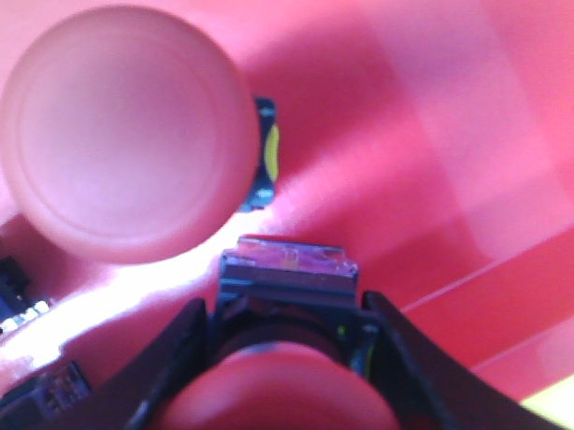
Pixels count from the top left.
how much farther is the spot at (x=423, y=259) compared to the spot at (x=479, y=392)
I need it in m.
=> ~0.076m
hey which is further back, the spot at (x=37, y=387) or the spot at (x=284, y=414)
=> the spot at (x=37, y=387)
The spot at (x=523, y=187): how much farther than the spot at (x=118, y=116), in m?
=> ~0.080m
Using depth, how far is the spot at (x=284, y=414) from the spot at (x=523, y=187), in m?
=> ~0.118m
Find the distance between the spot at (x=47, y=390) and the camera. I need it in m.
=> ~0.132m
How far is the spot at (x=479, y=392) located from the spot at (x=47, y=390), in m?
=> ~0.117m
